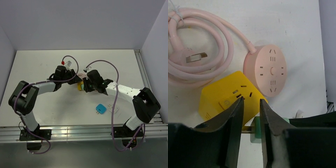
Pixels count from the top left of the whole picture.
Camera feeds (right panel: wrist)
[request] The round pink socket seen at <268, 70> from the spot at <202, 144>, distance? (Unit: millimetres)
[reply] The distance is about 212 mm.
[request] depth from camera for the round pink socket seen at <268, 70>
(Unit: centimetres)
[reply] 25.0 cm or so.
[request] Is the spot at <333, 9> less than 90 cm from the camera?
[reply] yes
